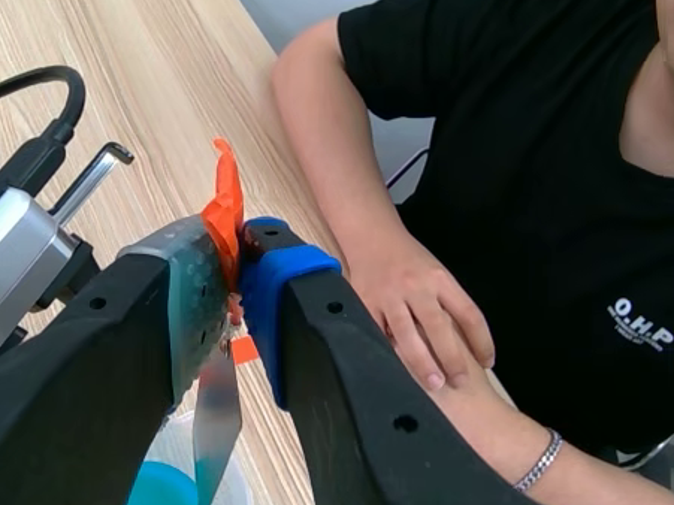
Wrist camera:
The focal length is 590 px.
the point at (11, 175) camera depth (mm): 190
the point at (114, 420) camera range (mm): 85
depth to the point at (606, 250) (mm): 516
estimated depth of the point at (135, 235) (mm): 472
depth of the point at (481, 429) (mm): 440
measured depth of the point at (583, 177) (mm): 510
